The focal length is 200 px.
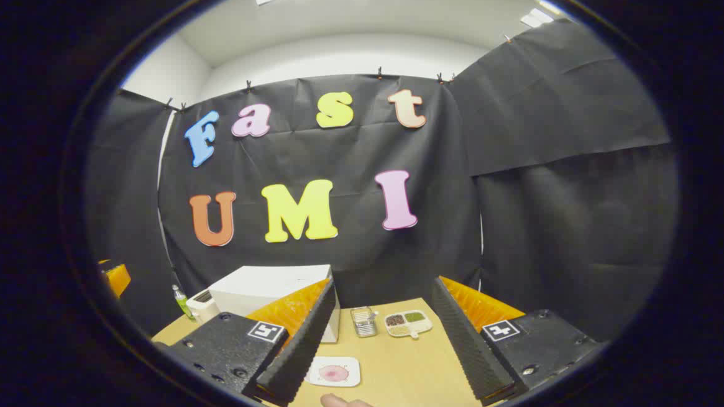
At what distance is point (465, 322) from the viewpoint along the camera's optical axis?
2.95 inches

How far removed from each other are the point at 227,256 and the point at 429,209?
41.21 inches

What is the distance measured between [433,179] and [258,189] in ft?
2.807

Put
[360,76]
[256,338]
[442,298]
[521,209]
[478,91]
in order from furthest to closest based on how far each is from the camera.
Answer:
1. [360,76]
2. [478,91]
3. [521,209]
4. [442,298]
5. [256,338]

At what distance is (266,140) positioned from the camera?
0.878 m

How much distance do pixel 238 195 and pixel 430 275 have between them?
3.442 feet

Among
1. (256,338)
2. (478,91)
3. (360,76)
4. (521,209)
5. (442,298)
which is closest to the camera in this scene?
(256,338)

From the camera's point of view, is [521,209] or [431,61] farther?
[431,61]

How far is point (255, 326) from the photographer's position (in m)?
0.068

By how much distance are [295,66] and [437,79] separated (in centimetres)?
91.6

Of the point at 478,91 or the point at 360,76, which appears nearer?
the point at 478,91

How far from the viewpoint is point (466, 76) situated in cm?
80.5

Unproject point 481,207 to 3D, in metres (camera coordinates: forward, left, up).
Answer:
(0.907, -0.617, -0.025)

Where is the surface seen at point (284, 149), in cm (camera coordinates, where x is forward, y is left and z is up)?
(89.5, 37.9, 29.7)

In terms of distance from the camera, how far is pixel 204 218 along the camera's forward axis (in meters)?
0.798

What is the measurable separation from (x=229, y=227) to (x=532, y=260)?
139.8 cm

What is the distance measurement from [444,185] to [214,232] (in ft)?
3.957

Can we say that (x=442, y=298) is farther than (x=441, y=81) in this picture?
No

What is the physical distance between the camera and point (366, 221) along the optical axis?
89.5 cm

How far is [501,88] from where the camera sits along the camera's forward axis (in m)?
0.604

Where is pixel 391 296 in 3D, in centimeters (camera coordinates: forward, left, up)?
(88.5, -13.8, -52.3)

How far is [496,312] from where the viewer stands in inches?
3.01

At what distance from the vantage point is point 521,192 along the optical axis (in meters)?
0.650
